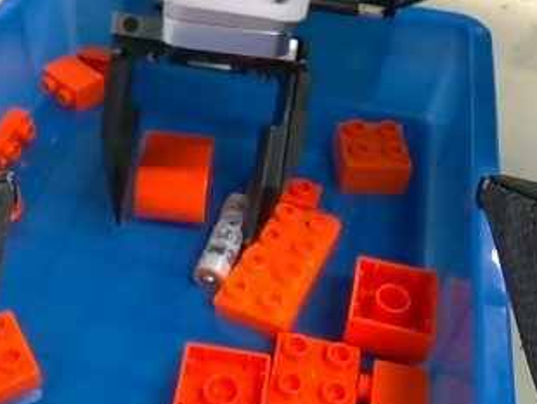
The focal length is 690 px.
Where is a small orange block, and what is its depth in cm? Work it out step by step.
Position in the image: (369, 151)
Edges: (334, 156), (408, 159)
Size in the image = √((408 - 334)² + (159 - 156)²) = 74 px
Physical size ≈ 3.2 cm
Depth = focal length · physical size / size in the image = 690 · 3.2 / 74 = 29.8 cm
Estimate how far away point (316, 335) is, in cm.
25.3
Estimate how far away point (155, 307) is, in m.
0.266
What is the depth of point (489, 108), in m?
0.271
